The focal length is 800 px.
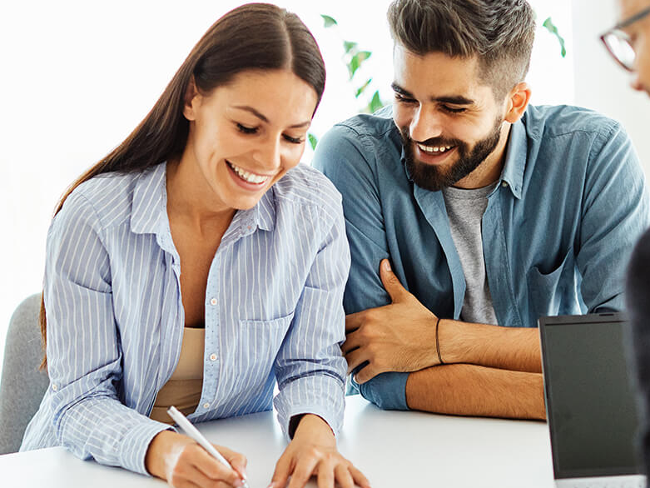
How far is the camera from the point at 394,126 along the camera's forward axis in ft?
5.82

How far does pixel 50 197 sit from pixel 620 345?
225 centimetres

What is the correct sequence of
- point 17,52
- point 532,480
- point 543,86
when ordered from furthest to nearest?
point 543,86
point 17,52
point 532,480

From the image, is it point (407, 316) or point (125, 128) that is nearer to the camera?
point (407, 316)

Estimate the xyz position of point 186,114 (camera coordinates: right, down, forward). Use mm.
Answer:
(-248, -231, 1436)

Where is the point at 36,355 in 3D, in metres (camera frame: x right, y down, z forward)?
(-0.64, 0.25, 1.79)

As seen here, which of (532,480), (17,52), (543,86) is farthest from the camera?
(543,86)

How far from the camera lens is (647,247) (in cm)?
55

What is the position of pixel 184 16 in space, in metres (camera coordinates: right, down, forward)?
(-0.51, -0.83, 2.92)

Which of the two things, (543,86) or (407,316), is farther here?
(543,86)

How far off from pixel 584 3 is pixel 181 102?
89.5 inches

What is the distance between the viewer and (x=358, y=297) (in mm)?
1629

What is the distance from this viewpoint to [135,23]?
9.42 ft

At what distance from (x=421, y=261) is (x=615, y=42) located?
0.93 m

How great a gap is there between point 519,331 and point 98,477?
2.64 ft

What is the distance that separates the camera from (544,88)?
3415 millimetres

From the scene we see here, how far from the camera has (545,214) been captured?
169 cm

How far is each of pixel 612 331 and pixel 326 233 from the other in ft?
1.85

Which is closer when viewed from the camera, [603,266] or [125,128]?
[603,266]

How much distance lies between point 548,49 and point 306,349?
2.37m

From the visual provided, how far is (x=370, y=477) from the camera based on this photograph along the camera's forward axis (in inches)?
48.1

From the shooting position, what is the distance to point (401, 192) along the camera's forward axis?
1695 mm

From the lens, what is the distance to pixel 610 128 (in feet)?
5.55
